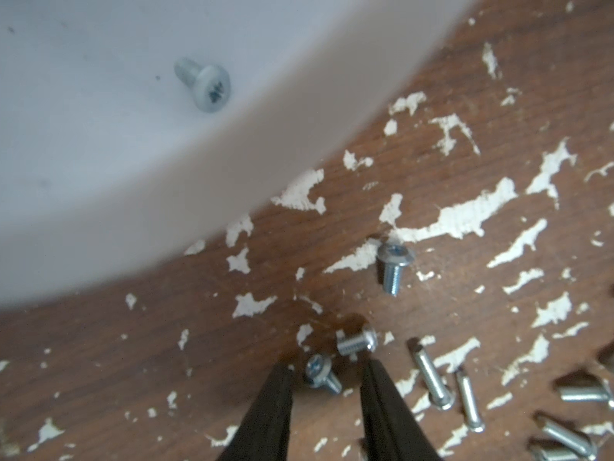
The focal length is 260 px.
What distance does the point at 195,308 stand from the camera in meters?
0.091

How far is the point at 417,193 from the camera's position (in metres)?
0.081

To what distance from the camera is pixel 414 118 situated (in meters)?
0.076

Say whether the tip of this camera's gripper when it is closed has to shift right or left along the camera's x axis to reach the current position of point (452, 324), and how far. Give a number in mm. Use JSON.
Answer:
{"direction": "right", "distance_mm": 47}

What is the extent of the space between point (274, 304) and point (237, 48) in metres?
0.072

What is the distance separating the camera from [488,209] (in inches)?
3.25

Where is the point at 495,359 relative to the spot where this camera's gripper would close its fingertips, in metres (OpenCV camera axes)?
(0.067, -0.002, 0.001)

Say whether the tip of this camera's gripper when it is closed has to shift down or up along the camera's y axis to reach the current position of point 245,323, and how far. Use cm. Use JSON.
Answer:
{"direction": "up", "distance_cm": 1.9}

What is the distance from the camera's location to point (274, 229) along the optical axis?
0.084m

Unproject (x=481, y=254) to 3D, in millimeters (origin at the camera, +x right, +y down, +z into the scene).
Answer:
(61, 8, 86)

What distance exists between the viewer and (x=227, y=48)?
69 millimetres

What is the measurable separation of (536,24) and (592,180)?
2.02 inches

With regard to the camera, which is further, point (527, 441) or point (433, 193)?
point (527, 441)

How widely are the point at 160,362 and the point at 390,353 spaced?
0.083 metres

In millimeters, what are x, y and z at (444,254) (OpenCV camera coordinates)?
(48, 8, 86)

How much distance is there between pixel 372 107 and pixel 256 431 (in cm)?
8.7

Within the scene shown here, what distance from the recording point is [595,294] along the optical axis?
3.55 inches

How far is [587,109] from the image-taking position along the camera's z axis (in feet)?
0.246

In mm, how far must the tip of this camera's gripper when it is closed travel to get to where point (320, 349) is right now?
9

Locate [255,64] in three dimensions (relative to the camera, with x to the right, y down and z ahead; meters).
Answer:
(-0.014, -0.042, 0.070)

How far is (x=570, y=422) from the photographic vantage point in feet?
0.342

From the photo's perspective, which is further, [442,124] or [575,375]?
[575,375]

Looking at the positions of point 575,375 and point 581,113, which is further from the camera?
point 575,375

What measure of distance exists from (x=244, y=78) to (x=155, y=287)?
0.067 m
